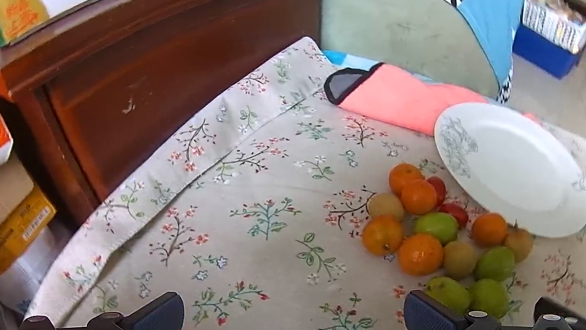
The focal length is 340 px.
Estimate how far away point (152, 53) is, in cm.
26.9
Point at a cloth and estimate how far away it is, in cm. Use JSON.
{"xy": [245, 215], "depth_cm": 28.8}
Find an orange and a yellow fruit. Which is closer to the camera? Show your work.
Orange: at (421, 252), depth ≈ 23.1 cm
Yellow fruit: at (386, 203), depth ≈ 26.4 cm
Compare the depths: 23.1 < 26.4
Closer: orange
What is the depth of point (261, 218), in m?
0.284
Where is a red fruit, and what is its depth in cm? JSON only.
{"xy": [452, 209], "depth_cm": 26.9}
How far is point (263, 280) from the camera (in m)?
0.246
